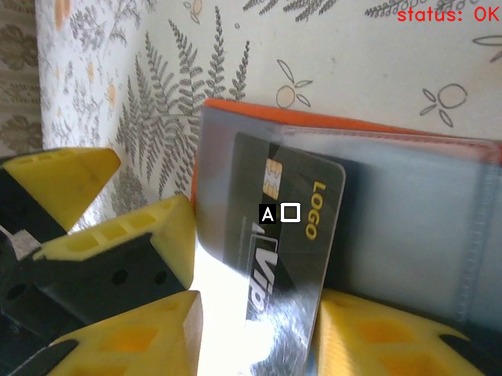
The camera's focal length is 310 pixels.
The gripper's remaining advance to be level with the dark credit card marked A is 11 mm.
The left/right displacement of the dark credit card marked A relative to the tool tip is 10 mm to the right.
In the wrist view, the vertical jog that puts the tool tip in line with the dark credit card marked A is 26 mm up.
